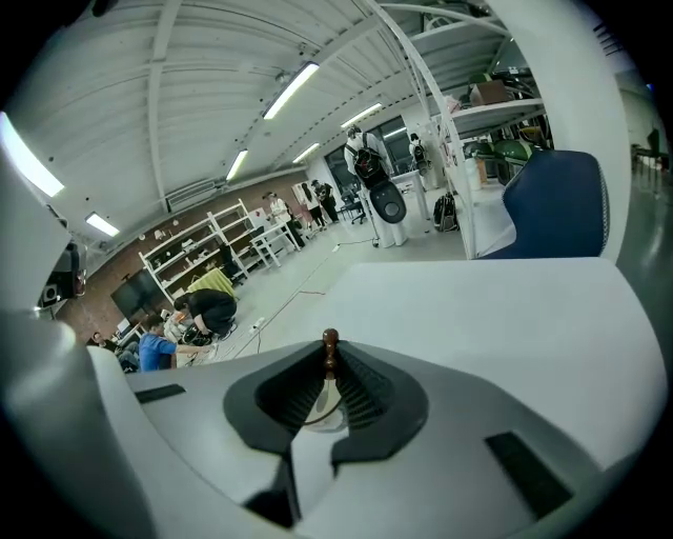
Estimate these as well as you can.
Query: Determine whether the surface at <191, 273> is positioned farther from the camera than the surface at <220, 352>. True or false?
Result: True
Query: Work out how far the surface at <446, 327> is from the camera's viewpoint. Use cm. Tell me briefly.
Result: Close to 19 centimetres.
Query: Estimate depth: the surface at <274, 126>. Use cm. Tell me briefly.
Result: 286 centimetres.
Query: In terms of distance from the camera, by what margin does the surface at <289, 139> exceed the surface at <357, 174>? Use cm. Tell me briefly.
Result: Close to 211 centimetres.
Query: Estimate, in the real 3D scene, the distance from the surface at <191, 273> to the surface at <220, 352>. Use cm. Tell me briefly.
Result: They're about 321 centimetres apart.
Query: Depth of the surface at <403, 240> from the viewer? Use cm. Tell me briefly.
Result: 191 centimetres.
Query: Roughly how far is the surface at <357, 174> from the surface at <446, 327> in the actual scene? Use cm. Tell me briefly.
Result: Around 185 centimetres, point to point.
